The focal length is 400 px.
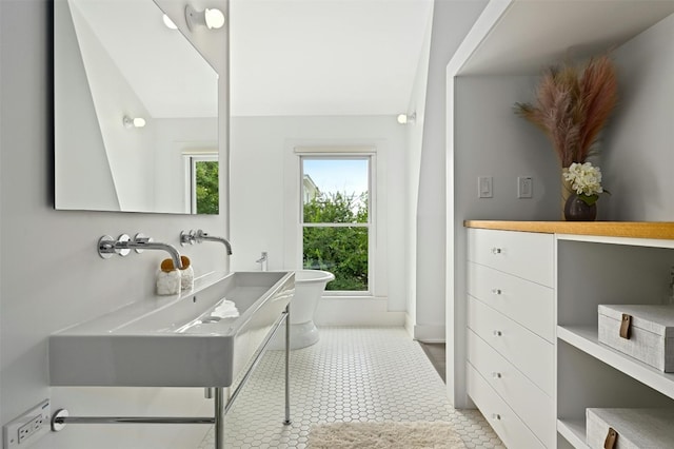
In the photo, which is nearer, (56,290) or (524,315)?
(56,290)

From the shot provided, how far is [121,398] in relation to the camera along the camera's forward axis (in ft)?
4.33

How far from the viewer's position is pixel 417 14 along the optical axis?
3.06m

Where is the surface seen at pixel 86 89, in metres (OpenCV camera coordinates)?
(-0.72, -0.39, 1.16)

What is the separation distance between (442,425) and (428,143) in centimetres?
208

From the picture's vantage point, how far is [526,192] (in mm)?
2275

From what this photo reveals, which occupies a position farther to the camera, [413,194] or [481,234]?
[413,194]

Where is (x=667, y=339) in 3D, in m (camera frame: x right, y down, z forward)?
(0.76, 0.27, 0.94)

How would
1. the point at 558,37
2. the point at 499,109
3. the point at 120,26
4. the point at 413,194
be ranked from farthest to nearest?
1. the point at 413,194
2. the point at 499,109
3. the point at 558,37
4. the point at 120,26

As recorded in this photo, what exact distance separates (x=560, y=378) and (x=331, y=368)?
72.5 inches

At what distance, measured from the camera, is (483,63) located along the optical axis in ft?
6.91

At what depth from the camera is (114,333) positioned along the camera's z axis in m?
0.99

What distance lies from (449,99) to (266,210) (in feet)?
7.56

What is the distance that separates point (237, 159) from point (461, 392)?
2.99m

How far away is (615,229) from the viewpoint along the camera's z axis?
108 cm

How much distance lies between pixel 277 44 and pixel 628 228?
2.99m

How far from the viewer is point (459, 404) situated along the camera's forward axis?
2334 millimetres

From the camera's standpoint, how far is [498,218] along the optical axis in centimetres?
229

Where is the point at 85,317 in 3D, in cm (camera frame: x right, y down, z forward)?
(-71, 27, 115)

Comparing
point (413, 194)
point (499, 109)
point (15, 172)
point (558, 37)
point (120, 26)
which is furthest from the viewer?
point (413, 194)

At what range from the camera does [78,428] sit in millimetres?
1104

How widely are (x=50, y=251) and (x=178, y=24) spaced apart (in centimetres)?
128

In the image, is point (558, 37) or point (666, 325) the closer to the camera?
point (666, 325)
